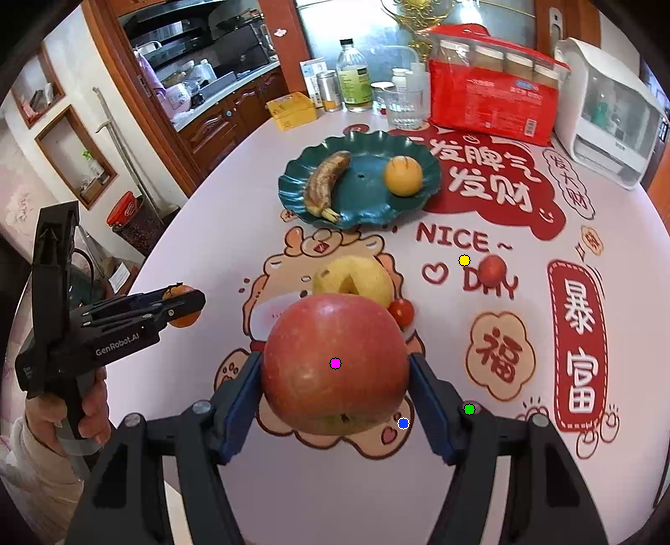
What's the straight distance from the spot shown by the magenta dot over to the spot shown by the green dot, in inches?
1.9 in
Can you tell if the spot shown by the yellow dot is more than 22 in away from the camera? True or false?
False
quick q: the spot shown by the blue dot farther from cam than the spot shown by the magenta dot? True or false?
True
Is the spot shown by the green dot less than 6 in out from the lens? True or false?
True
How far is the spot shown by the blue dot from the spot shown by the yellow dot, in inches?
7.4 in
